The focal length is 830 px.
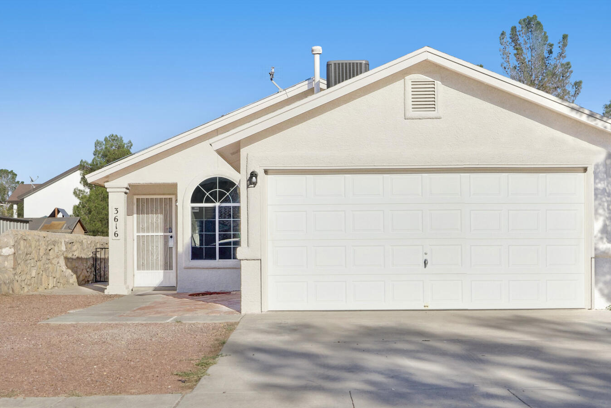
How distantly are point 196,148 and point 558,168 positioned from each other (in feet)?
28.9

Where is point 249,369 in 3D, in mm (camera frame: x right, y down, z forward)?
(-577, 1700, 8538)

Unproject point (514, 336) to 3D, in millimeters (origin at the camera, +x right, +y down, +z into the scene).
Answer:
(2614, 1662, 10360)

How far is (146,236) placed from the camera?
2005 cm

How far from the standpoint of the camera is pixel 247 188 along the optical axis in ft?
42.5

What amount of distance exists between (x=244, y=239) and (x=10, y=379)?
5.22 m

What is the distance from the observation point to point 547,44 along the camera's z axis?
135ft

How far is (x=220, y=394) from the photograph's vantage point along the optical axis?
7.45m

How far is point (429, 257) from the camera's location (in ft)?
41.9

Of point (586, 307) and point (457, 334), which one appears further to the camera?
point (586, 307)

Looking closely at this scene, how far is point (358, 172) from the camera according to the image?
42.6ft

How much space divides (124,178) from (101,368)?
35.7 ft

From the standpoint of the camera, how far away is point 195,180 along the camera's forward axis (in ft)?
62.0

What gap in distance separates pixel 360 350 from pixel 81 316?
578 centimetres

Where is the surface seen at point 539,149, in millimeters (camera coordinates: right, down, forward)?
(3592, -833, 12766)

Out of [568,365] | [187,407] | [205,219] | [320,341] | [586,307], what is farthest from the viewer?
[205,219]

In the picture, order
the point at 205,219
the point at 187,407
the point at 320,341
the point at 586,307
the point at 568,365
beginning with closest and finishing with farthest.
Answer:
the point at 187,407
the point at 568,365
the point at 320,341
the point at 586,307
the point at 205,219

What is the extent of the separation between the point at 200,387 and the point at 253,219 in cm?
537

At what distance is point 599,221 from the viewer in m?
12.7

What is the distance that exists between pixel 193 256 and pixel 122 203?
2.17 m

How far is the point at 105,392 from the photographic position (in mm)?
7548

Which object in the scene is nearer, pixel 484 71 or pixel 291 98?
pixel 484 71
